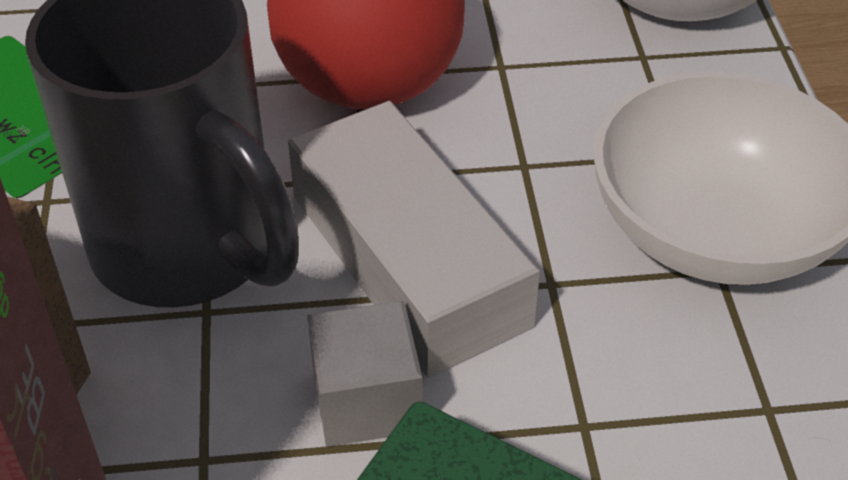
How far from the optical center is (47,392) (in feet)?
0.938

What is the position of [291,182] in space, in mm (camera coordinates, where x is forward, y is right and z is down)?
(464, -49, -21)

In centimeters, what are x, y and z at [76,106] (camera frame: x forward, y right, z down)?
(36.0, -10.1, -3.9)

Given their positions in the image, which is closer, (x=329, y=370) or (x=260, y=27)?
(x=329, y=370)

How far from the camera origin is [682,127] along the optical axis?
0.463 m

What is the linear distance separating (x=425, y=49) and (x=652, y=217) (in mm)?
102

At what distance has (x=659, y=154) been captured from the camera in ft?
1.510

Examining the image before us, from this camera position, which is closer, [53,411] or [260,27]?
[53,411]

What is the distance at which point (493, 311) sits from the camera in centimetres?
39.6

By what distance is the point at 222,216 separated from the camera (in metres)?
0.401

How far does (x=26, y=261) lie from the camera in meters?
0.272

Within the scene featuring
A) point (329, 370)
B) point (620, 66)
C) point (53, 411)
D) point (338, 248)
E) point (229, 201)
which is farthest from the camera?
point (620, 66)

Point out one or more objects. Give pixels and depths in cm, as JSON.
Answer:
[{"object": "bowl", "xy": [726, 176], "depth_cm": 46.0}, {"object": "cube", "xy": [363, 370], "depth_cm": 36.6}]

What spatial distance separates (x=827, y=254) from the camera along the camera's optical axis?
0.401 meters

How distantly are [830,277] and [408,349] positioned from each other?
0.159 metres

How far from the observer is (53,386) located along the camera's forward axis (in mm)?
291

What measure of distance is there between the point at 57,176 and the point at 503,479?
22.4 centimetres

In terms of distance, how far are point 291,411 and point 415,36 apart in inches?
5.68
